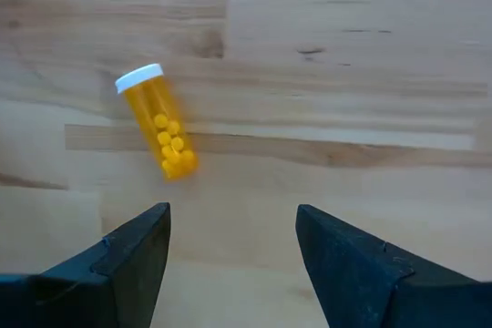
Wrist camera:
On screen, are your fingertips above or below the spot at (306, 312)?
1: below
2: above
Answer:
2
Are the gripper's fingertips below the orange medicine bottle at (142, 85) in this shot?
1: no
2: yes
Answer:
2
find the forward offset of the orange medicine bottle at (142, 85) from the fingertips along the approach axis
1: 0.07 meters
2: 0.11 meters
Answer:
1
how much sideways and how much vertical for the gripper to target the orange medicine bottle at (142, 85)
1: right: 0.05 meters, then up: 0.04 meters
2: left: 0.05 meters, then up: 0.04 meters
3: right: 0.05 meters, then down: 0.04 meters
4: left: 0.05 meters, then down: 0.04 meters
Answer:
2
